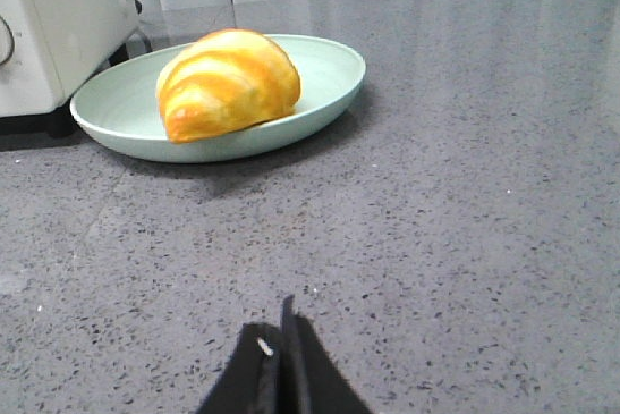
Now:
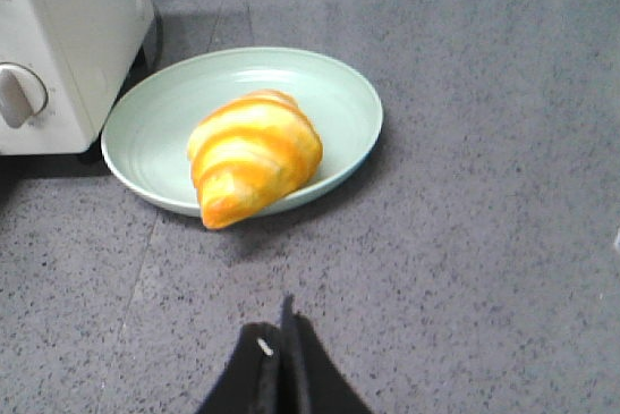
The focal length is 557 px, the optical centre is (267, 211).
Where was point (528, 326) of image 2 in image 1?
[539, 230]
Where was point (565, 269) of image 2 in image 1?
[575, 183]
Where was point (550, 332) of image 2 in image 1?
[565, 234]
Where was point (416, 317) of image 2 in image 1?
[408, 230]
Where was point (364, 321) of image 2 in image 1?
[348, 238]
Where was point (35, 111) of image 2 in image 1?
[0, 60]
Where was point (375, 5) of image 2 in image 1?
[360, 19]
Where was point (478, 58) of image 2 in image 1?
[465, 44]
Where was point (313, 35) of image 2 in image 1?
hidden
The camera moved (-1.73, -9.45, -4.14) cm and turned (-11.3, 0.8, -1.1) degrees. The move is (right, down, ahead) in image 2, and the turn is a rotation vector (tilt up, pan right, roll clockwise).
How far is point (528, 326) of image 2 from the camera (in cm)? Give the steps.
Same point in image 1: (539, 230)
Lens distortion: small
Without the rotation = (539, 230) rotated by (11.3, -0.8, 1.1) degrees = (533, 125)
Disparity in y = 125 − 326 = -201 px
Pixels from centre = 125 − 211 = -86 px
Depth = (focal length × move down − pixels from centre × move ahead) ÷ disparity = (557 × (-9.45) − (-86) × (-4.14)) ÷ (-201) = (-5263.65 − 356.04) ÷ (-201) = -5619.69 ÷ (-201) = 28.0 cm
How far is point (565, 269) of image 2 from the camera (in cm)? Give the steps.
Same point in image 1: (575, 183)
Lens distortion: small
Without the rotation = (575, 183) rotated by (11.3, -0.8, 1.1) degrees = (575, 77)
Disparity in y = 77 − 269 = -192 px
Pixels from centre = 77 − 211 = -134 px
Depth = (focal length × move down − pixels from centre × move ahead) ÷ disparity = (557 × (-9.45) − (-134) × (-4.14)) ÷ (-192) = (-5263.65 − 554.76) ÷ (-192) = -5818.41 ÷ (-192) = 30.3 cm
